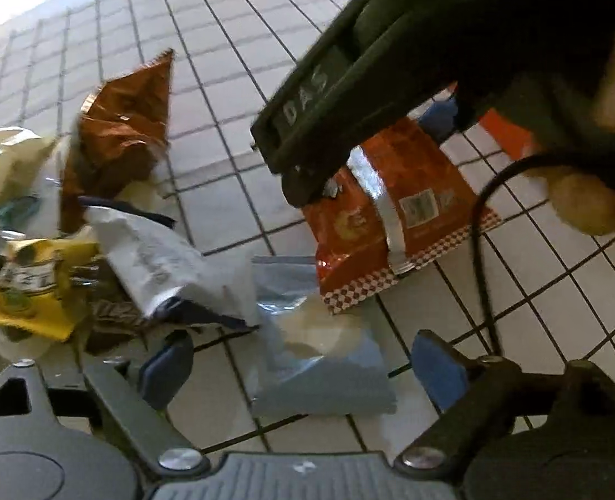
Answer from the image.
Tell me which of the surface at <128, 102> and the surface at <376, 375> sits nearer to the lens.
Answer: the surface at <376, 375>
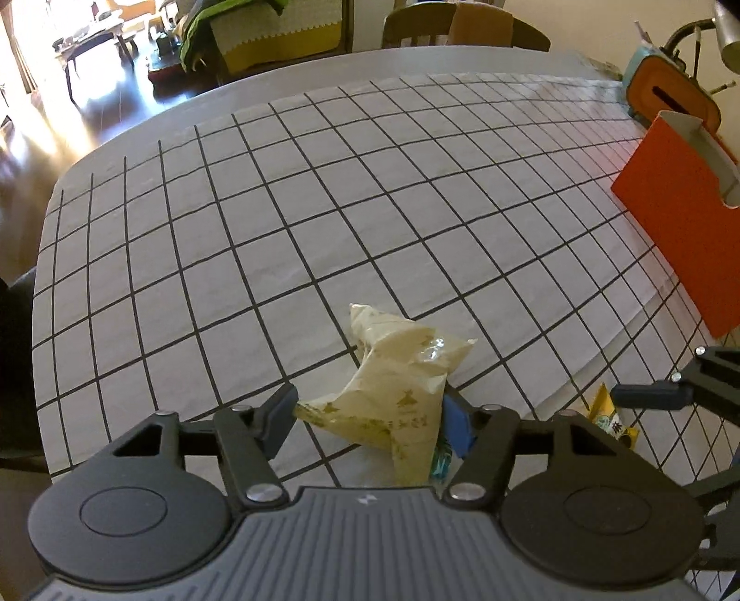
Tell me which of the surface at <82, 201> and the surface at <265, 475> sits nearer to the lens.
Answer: the surface at <265, 475>
